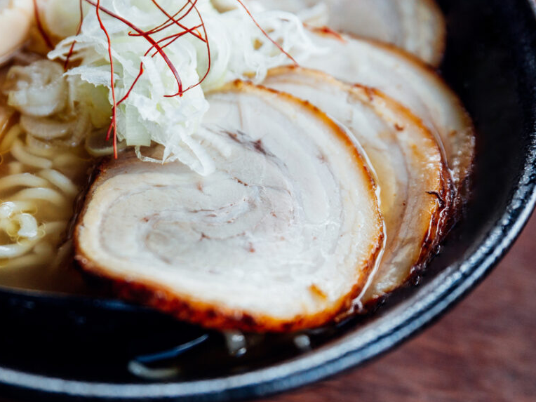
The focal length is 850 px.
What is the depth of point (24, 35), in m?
0.273
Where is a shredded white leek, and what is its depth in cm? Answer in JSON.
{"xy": [137, 52], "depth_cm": 24.1}
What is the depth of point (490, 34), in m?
0.250
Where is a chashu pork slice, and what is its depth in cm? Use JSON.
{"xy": [240, 219], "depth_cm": 21.8}
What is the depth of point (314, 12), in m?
0.275
